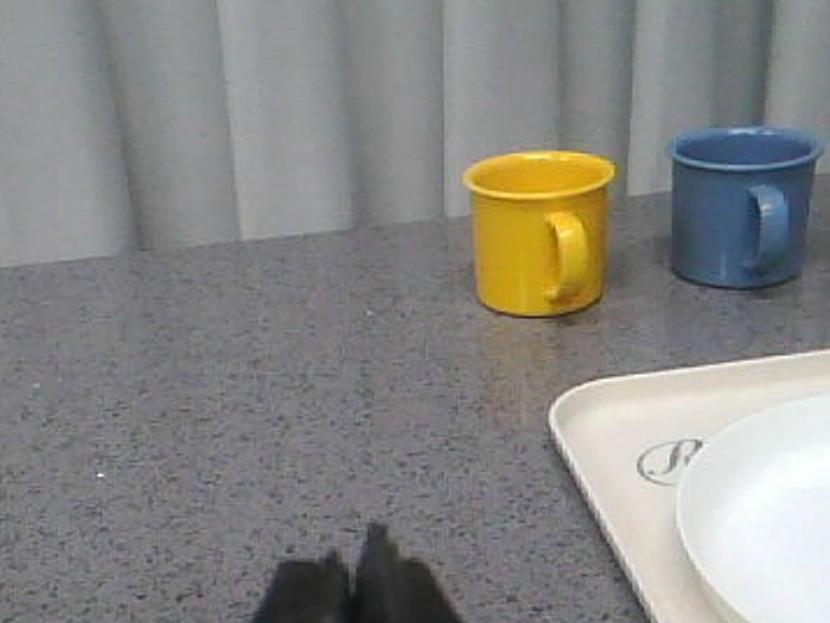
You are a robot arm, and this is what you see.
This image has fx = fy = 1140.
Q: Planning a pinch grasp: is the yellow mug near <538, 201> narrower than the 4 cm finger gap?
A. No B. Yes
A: A
